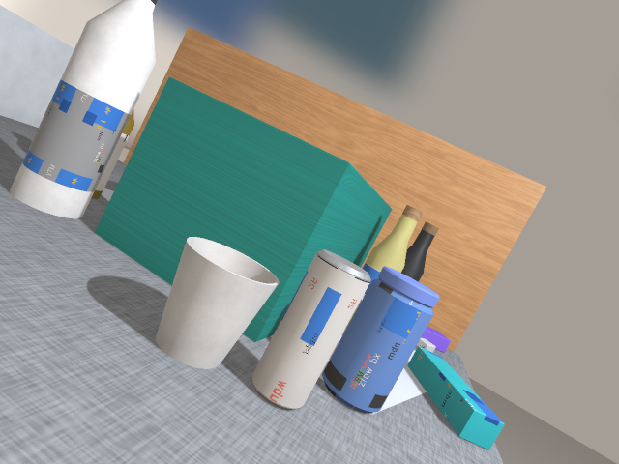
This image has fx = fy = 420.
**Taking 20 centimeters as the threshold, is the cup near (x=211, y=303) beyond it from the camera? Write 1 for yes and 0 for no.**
1

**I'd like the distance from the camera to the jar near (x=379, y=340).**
About 41.5 centimeters

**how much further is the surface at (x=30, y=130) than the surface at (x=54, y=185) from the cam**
About 49.1 centimeters

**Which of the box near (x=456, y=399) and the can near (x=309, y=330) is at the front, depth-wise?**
The can

